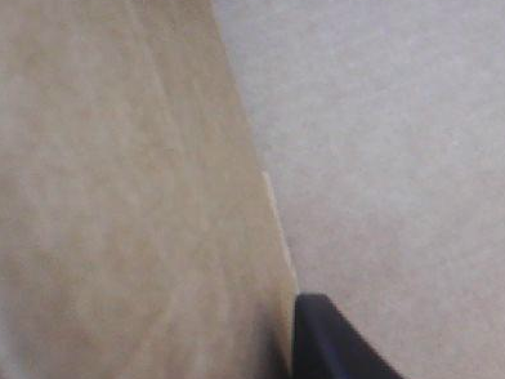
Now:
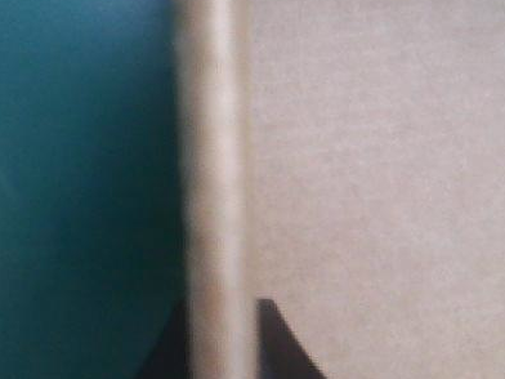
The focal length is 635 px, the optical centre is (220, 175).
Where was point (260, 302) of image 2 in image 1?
on the gripper
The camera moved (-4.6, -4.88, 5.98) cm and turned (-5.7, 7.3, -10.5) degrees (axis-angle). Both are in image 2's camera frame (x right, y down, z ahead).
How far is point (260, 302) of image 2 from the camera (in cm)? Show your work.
In image 1: it moves with the camera, so can't triangulate
Depth ≈ 11.4 cm
